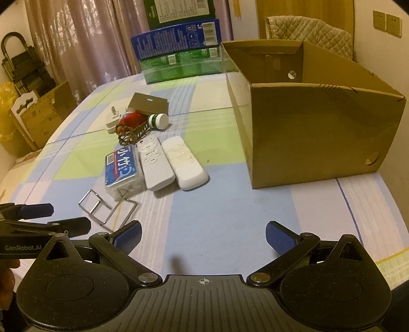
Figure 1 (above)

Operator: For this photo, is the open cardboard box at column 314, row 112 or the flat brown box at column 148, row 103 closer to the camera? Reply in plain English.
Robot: In this photo, of the open cardboard box at column 314, row 112 and the flat brown box at column 148, row 103, the one closer to the camera is the open cardboard box.
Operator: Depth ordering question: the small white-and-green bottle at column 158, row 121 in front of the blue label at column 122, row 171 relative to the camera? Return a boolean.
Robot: False
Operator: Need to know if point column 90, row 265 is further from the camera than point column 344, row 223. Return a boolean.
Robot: False
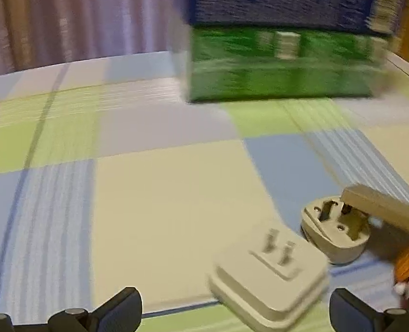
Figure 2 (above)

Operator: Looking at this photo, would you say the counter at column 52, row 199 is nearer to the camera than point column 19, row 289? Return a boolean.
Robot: False
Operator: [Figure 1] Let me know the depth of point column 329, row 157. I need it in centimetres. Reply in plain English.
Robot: Relative to the camera, point column 329, row 157 sits at a depth of 18.8 centimetres.
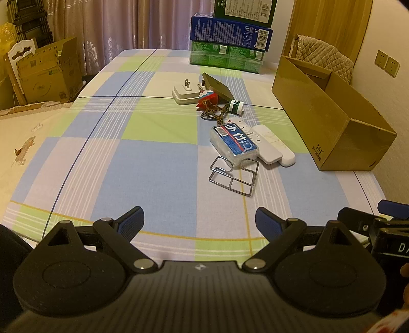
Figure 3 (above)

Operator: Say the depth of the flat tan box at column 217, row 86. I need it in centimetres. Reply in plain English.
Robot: The depth of the flat tan box at column 217, row 86 is 45.7 centimetres.
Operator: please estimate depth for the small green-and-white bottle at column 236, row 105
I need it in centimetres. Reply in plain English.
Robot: The small green-and-white bottle at column 236, row 105 is at a depth of 41.9 centimetres.
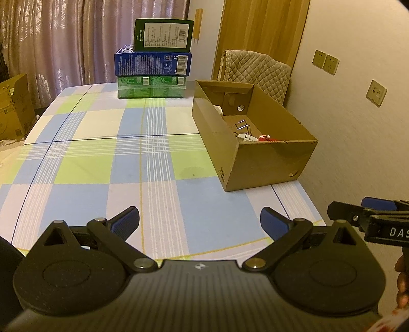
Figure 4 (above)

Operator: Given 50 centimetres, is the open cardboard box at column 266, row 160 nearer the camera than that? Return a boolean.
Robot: True
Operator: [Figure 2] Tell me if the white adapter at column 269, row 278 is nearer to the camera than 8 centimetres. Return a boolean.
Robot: False
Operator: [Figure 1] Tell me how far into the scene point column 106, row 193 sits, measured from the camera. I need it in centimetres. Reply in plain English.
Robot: The depth of point column 106, row 193 is 26.7 centimetres.
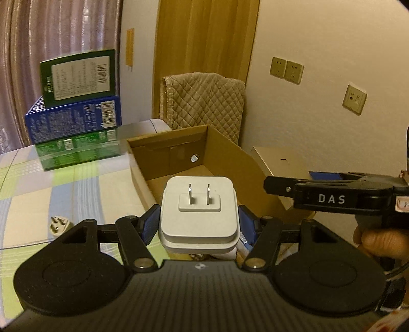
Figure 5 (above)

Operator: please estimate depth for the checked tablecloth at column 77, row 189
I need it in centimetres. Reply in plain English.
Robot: Along the camera's viewing axis, the checked tablecloth at column 77, row 189 is 41.3 centimetres out.
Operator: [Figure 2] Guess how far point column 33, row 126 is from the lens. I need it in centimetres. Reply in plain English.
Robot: Point column 33, row 126 is at a depth of 38.2 centimetres.
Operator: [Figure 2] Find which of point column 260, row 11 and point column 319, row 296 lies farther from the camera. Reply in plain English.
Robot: Out of point column 260, row 11 and point column 319, row 296, the one further from the camera is point column 260, row 11.
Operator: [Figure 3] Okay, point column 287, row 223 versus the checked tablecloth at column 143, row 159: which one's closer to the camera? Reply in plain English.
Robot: Of the two, point column 287, row 223 and the checked tablecloth at column 143, row 159, the one nearest the camera is point column 287, row 223.
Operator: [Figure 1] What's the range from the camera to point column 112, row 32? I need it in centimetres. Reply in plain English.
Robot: In camera coordinates, point column 112, row 32 has a depth of 112.6 centimetres.
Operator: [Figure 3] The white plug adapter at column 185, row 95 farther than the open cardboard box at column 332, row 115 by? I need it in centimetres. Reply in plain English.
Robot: The camera's distance to the white plug adapter at column 185, row 95 is greater than its distance to the open cardboard box at column 332, row 115 by 14.9 centimetres.
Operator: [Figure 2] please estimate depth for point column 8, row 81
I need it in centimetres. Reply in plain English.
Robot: The depth of point column 8, row 81 is 49.3 centimetres.
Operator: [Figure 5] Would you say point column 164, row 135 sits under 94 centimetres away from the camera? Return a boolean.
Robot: True
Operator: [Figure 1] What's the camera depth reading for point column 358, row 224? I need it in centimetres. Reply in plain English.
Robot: The range from the camera to point column 358, row 224 is 16.6 centimetres.
